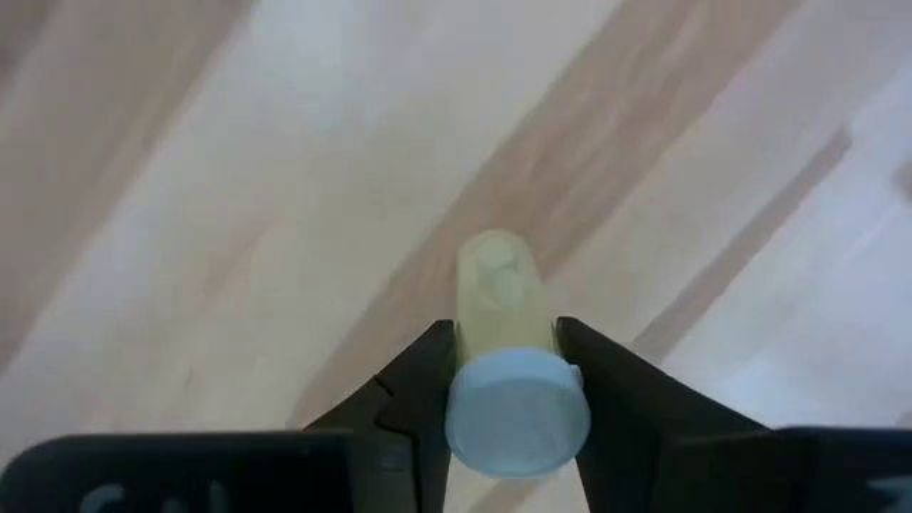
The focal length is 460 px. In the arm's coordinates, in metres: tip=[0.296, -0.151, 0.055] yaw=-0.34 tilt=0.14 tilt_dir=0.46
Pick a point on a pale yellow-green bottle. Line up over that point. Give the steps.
Pale yellow-green bottle: at (502, 317)
Where the gripper would land: (503, 342)
Offset right in the picture ~ -0.003 m
Offset up in the picture ~ 0.011 m
Picture right, in the arm's axes = (cos(yaw), sin(yaw)) = (cos(-0.34), sin(-0.34)) = (0.943, -0.333)
Picture up, in the arm's axes = (-sin(yaw), cos(yaw)) = (0.333, 0.943)
Move = offset right * picture right + offset up * picture up = -0.003 * (0.943, -0.333) + 0.011 * (0.333, 0.943) = (0.001, 0.011) m
Target = tip + move = (0.296, -0.151) + (0.001, 0.011) = (0.297, -0.140) m
Distance to move = sqrt(0.001**2 + 0.011**2) = 0.011 m
Already lined up (within 0.02 m)? 0.011 < 0.02, so yes
